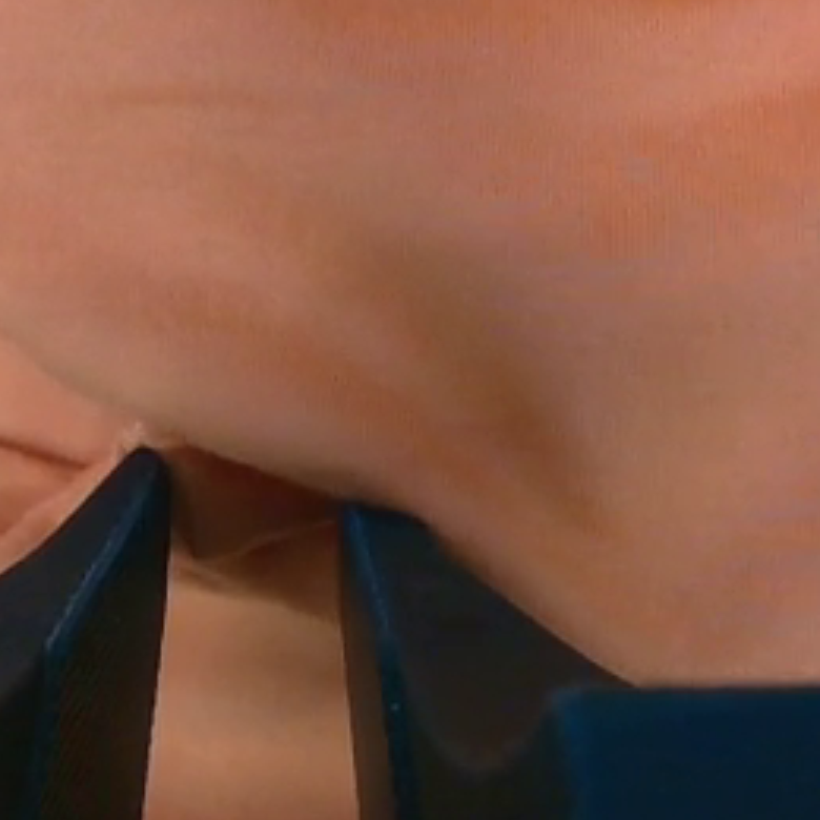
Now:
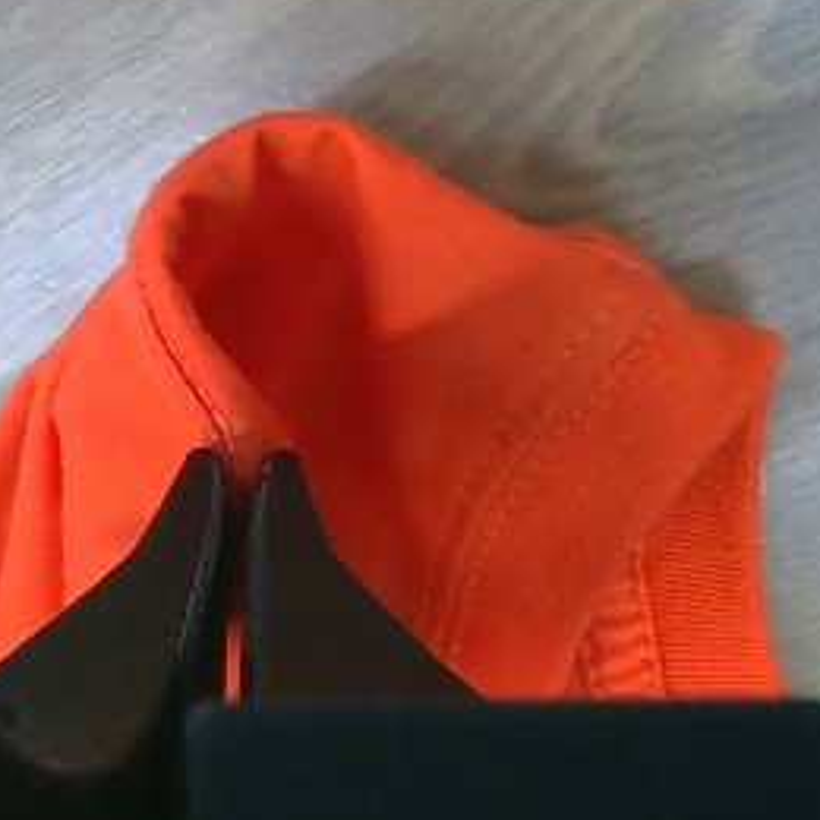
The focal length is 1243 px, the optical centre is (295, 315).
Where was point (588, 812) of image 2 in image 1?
on the gripper
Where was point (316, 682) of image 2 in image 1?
on the gripper
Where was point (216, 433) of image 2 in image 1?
moved
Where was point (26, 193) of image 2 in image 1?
out of view
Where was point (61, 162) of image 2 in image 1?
out of view
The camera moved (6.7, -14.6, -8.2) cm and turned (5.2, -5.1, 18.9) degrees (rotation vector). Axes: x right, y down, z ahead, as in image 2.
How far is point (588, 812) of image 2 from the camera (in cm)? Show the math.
Match in image 1: it moves with the camera, so can't triangulate
Depth by eye ≈ 3.2 cm
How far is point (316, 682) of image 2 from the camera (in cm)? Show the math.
Match in image 1: it moves with the camera, so can't triangulate
Depth by eye ≈ 8.2 cm
